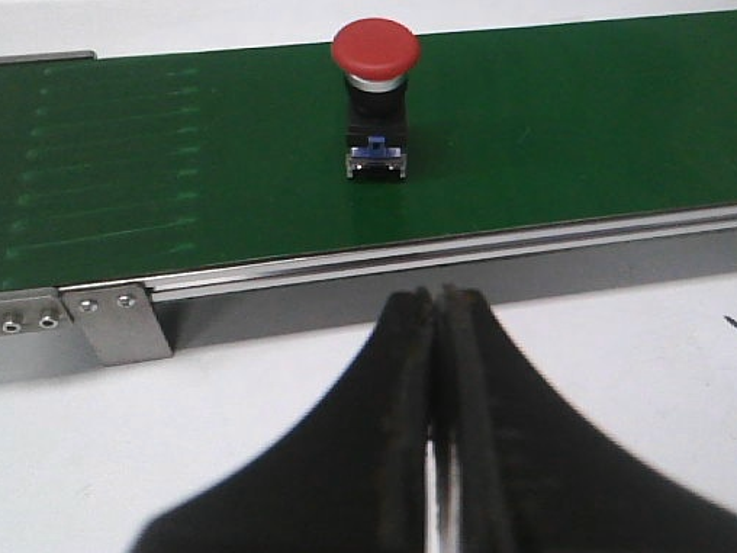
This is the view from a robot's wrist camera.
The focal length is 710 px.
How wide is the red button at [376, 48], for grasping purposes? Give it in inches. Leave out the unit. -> 1.4
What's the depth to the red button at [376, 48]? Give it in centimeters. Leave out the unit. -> 30.0
